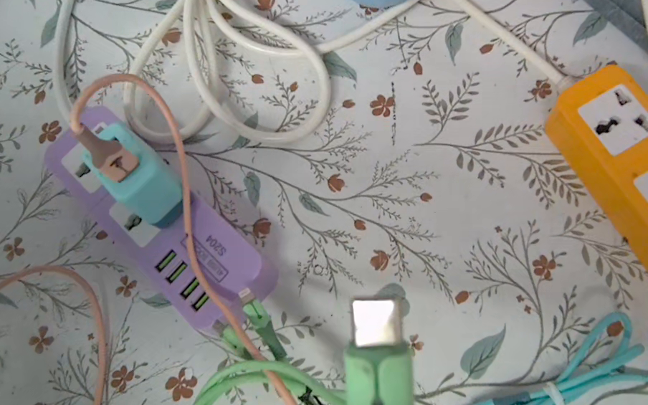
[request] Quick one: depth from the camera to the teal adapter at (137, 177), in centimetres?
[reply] It's about 25.1 cm away.
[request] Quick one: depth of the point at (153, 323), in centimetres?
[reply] It's about 30.6 cm away.
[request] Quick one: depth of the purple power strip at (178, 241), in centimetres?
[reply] It's about 28.6 cm away.
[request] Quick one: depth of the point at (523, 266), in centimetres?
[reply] It's about 27.4 cm away.
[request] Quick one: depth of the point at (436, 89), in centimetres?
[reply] It's about 32.2 cm away.
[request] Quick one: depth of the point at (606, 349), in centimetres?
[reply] It's about 25.1 cm away.
